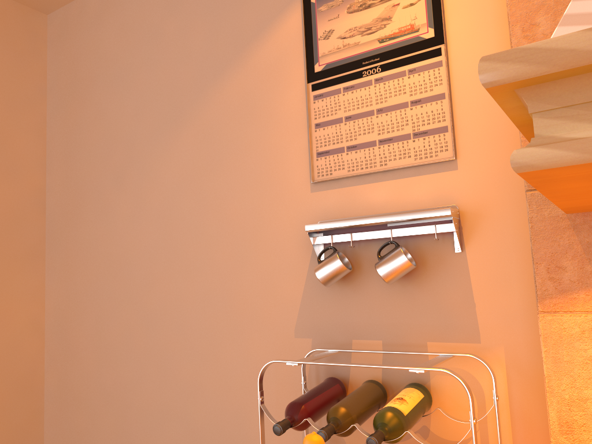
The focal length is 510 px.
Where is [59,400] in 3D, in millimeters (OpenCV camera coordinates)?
(-965, 729, 2089)

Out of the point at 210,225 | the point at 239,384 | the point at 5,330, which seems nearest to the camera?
the point at 239,384

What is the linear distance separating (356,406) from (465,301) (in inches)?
14.2

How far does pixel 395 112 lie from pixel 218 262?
738 millimetres

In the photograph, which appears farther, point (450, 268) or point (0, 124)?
point (0, 124)

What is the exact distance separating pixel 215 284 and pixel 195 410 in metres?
0.42

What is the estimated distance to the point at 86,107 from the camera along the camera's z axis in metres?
2.13

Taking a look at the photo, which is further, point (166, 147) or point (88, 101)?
point (88, 101)

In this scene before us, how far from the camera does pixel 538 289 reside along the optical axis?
1.02 metres

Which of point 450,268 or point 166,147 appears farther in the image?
point 166,147

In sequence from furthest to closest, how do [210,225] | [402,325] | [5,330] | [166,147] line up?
[5,330], [166,147], [210,225], [402,325]

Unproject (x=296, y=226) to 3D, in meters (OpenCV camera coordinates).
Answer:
(0.00, 0.01, 1.52)

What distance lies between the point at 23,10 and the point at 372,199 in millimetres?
1856

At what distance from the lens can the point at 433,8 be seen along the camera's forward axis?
52.4 inches

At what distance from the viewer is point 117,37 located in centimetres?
205

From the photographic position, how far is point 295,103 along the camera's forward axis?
155cm

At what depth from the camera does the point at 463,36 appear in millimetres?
1288

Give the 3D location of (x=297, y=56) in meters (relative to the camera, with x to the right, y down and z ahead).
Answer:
(0.00, -0.50, 1.56)

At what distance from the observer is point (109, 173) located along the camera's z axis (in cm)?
202

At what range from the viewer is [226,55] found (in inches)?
67.8

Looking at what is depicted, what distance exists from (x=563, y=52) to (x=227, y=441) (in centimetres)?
147

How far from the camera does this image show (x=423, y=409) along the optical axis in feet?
3.88

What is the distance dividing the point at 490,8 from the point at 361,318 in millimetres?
849
